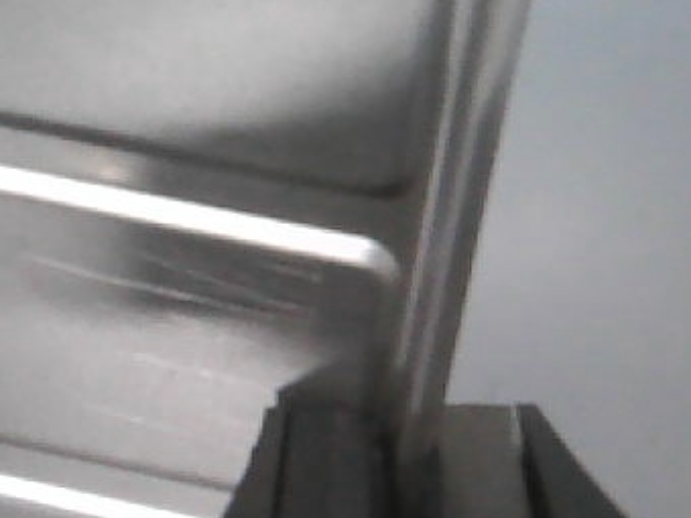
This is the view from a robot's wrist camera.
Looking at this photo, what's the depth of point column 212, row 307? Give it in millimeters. Somewhere near 129 millimeters.
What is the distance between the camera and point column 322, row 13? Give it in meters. That's 0.117 meters.
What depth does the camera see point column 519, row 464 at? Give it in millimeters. Depth: 99 millimeters.
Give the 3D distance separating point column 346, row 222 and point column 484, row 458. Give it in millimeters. My estimate is 36 millimeters.
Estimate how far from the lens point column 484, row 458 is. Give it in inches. About 3.9 inches from the camera.
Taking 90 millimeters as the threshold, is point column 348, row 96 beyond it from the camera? yes
